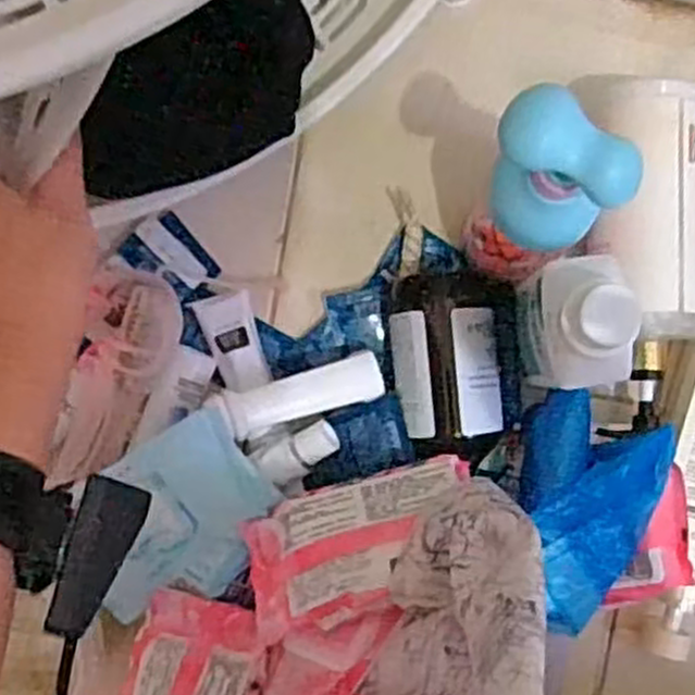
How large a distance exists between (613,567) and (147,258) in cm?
39.6

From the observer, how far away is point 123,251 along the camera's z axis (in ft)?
2.153

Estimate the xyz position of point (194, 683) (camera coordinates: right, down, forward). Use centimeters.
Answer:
(-10.4, 22.8, 58.7)

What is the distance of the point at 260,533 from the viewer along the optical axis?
58.3cm

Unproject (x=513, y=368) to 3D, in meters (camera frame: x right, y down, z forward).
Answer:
(0.120, 0.015, 0.615)

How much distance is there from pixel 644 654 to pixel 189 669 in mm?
340

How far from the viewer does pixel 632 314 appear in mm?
437

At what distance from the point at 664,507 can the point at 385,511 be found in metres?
0.198

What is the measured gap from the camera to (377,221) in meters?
0.671

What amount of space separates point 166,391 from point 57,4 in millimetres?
289

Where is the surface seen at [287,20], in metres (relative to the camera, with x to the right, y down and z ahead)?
(-0.035, -0.202, 0.574)

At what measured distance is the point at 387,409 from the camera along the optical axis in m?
0.614

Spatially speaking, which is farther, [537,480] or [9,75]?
[537,480]

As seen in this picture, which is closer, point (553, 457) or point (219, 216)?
point (553, 457)

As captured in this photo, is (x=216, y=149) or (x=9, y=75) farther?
(x=216, y=149)

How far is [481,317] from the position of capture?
0.596m

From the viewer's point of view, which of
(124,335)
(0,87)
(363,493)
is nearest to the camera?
(0,87)

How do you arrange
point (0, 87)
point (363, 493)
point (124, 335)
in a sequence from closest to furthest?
point (0, 87), point (363, 493), point (124, 335)

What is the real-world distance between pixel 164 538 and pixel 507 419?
0.249 metres

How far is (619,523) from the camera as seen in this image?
544 millimetres

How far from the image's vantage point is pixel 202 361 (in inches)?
25.19

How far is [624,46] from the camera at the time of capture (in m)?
0.659

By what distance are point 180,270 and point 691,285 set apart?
1.201 ft
